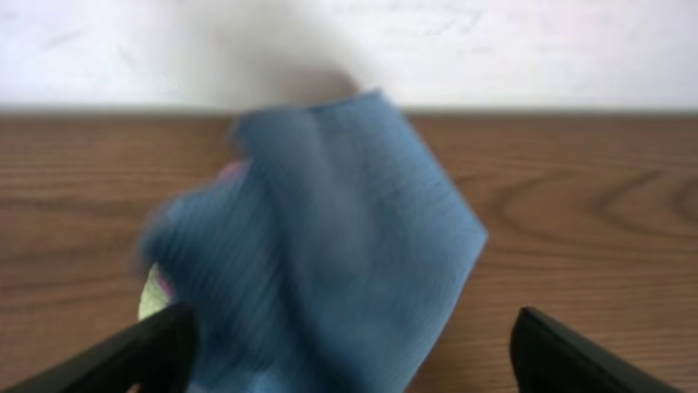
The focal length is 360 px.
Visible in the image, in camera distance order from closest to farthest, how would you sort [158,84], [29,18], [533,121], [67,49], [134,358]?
[134,358], [29,18], [67,49], [158,84], [533,121]

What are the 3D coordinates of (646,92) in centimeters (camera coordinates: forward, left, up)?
(40.4, -33.9, 12.1)

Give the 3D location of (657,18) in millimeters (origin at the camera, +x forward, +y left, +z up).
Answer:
(314, -273, 160)

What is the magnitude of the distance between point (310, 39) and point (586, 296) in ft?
1.110

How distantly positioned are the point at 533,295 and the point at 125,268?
1.139 ft

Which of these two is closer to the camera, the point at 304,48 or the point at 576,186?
the point at 304,48

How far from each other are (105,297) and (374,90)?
11.96 inches

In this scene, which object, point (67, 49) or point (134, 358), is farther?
point (67, 49)

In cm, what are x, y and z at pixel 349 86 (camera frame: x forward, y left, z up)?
(36.4, 0.3, 11.3)

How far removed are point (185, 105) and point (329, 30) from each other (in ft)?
0.569

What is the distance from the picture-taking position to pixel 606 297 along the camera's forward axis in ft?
1.053

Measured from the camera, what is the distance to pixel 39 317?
265 millimetres

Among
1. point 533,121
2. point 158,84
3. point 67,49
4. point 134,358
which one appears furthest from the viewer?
point 533,121

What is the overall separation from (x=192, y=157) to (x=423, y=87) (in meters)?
0.241

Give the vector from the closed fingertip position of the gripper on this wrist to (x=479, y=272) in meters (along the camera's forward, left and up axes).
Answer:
(0.221, -0.114, -0.033)

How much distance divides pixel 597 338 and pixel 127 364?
36.4cm

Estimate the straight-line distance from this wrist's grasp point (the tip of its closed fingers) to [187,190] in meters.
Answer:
0.264

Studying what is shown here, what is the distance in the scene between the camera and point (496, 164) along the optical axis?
35.8 cm

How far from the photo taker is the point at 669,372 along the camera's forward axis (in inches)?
11.96

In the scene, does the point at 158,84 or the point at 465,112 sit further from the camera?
the point at 465,112

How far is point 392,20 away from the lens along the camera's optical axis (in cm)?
29.8

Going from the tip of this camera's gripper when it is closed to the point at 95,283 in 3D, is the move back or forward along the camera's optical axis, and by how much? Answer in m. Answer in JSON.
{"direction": "forward", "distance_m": 0.182}

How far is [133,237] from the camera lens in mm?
292

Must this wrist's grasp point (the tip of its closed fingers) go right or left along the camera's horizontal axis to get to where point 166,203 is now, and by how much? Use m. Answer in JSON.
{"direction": "left", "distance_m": 0.161}

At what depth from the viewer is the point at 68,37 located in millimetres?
288

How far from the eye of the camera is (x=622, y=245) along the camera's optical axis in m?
0.342

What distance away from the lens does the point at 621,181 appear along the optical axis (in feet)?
1.207
